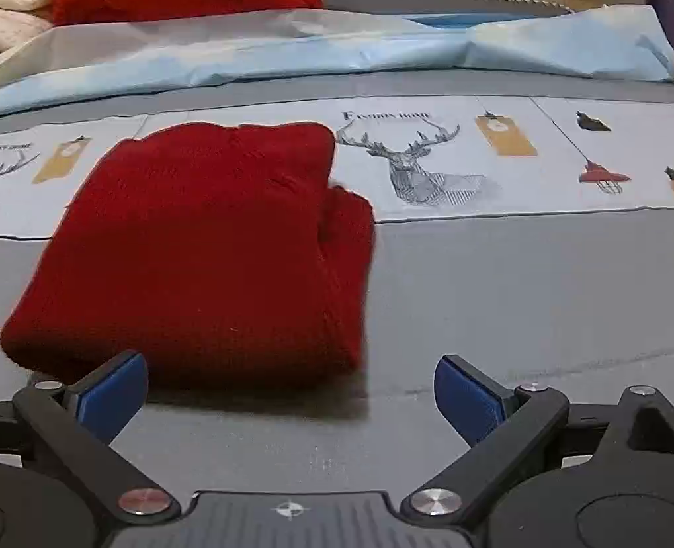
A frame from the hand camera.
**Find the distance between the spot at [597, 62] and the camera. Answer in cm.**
84.2 cm

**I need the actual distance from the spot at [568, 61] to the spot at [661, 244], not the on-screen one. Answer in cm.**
55.3 cm

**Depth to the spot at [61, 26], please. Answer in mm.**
849 mm

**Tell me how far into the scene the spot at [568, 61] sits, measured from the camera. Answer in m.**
0.840 m

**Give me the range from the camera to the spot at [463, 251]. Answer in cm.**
45.9 cm

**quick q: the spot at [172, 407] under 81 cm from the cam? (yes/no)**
yes

